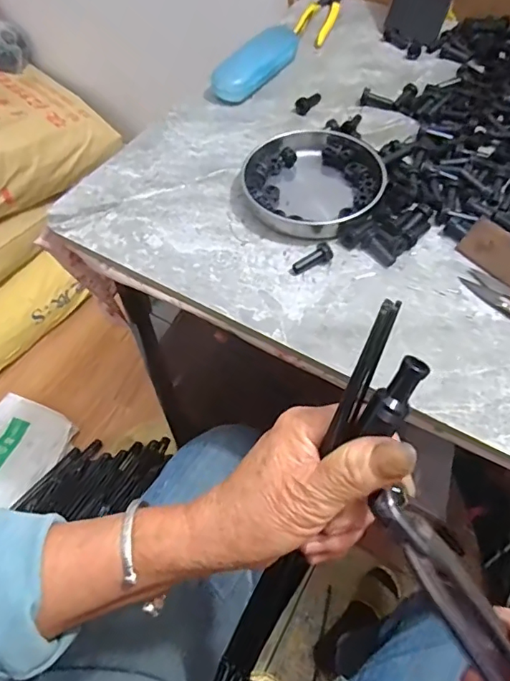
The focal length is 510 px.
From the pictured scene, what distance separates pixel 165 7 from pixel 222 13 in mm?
206

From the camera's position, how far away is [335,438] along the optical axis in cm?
25.2

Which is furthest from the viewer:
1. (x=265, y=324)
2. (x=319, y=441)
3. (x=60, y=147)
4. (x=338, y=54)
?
(x=60, y=147)

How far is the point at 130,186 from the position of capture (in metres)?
0.554

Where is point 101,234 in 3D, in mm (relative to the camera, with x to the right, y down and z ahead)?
(-155, -107, 517)

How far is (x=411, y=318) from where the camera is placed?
1.457 feet

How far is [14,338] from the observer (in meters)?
1.327

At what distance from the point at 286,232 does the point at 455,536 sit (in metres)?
0.906

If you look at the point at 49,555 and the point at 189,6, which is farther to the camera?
the point at 189,6

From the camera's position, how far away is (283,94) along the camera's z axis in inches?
25.59

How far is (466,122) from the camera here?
587 millimetres

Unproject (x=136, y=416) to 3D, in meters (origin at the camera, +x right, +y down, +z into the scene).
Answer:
(-0.297, 0.190, 1.283)

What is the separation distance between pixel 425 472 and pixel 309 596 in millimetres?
357

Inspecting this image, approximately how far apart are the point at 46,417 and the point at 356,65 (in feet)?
3.375

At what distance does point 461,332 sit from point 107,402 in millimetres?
1035

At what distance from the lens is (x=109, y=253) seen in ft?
1.646

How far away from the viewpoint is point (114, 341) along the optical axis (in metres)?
1.414

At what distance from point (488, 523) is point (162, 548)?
40.90 inches

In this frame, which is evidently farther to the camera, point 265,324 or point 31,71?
point 31,71

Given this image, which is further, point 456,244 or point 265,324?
point 456,244

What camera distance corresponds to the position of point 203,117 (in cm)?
62.6

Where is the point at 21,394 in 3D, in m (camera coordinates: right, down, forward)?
(-0.604, 0.140, 1.323)

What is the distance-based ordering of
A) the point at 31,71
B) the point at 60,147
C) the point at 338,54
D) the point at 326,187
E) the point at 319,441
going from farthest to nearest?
1. the point at 31,71
2. the point at 60,147
3. the point at 338,54
4. the point at 326,187
5. the point at 319,441
